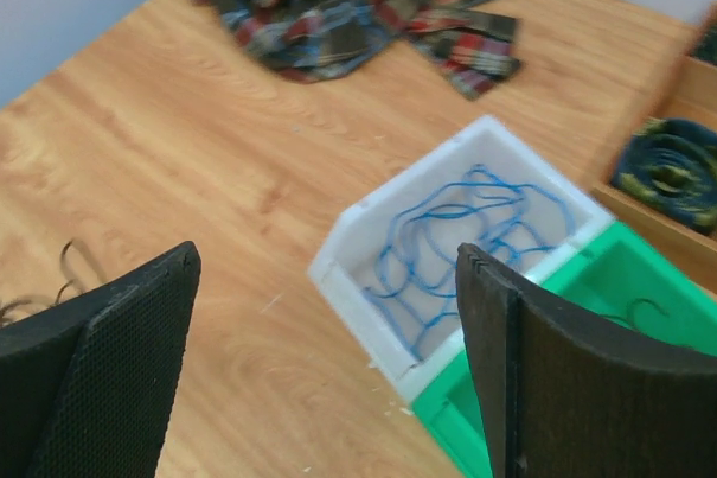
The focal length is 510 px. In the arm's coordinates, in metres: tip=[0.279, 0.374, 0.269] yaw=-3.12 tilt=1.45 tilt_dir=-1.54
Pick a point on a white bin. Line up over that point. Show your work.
White bin: at (484, 145)
Where the gripper would land: (365, 413)
Error right in the picture ~ 0.098 m
Error up in the picture ~ 0.180 m
Picture right, in the arm's axes = (cos(yaw), sin(yaw)) = (cos(-3.12), sin(-3.12)) = (-1.000, -0.022)
Picture up, in the arm's axes = (-sin(yaw), cos(yaw)) = (0.022, -1.000)
Move = error right * picture right + error up * picture up = 0.098 * (-1.000, -0.022) + 0.180 * (0.022, -1.000) = (-0.094, -0.182) m
Target = tip + move = (0.279, 0.374) + (-0.094, -0.182) = (0.185, 0.192) m
Length of the move = sqrt((-0.094)**2 + (-0.182)**2) = 0.205 m
Lined up before moving (within 0.02 m)? 0.205 >= 0.02, so no
